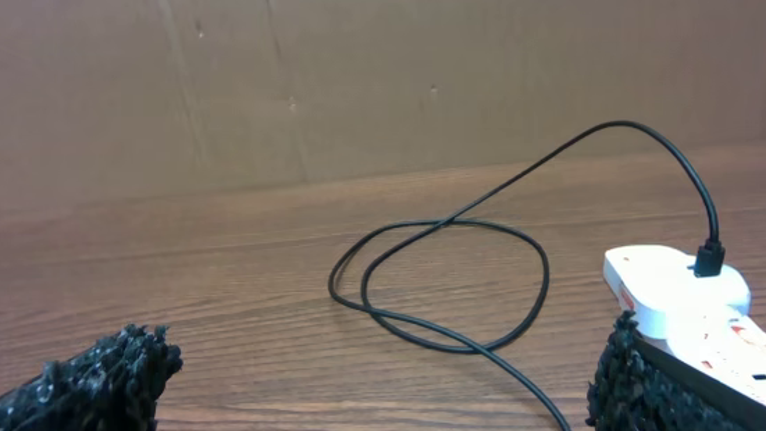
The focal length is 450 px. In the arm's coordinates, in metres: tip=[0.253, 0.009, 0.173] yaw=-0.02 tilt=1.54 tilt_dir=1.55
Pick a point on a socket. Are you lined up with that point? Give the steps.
Socket: at (680, 291)
Spot straight below the gripper: below the picture
Error right in the picture ≈ 0.169 m
Error up in the picture ≈ 0.153 m
Picture right, in the arm's axes = (cos(yaw), sin(yaw)) = (cos(-0.02), sin(-0.02)) = (1.000, -0.020)
Picture up, in the arm's axes = (-sin(yaw), cos(yaw)) = (0.020, 1.000)
Move = error right × picture right + error up × picture up = 0.169 × (1.000, -0.020) + 0.153 × (0.020, 1.000) = (0.172, 0.150) m
Goal = tip + move = (0.253, 0.009) + (0.172, 0.150) = (0.425, 0.159) m
Length of the move = √(0.172² + 0.150²) = 0.228 m
Lined up (within 0.02 m)? 0.228 ≥ 0.02, so no
